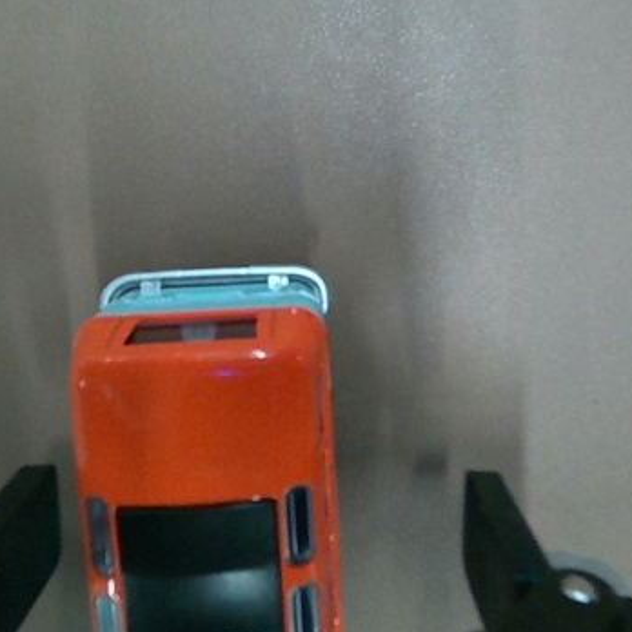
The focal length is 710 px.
Q: The small orange toy bus, left or right of the fingertips, and how much?
A: left by 0.8 centimeters
Q: how far away is the small orange toy bus from the camera in this shot
1: 11.6 centimeters
2: 24.7 centimeters
A: 1
Q: which way in the cam pic up or down so the jaws face the small orange toy bus
1: down
2: up
A: 2
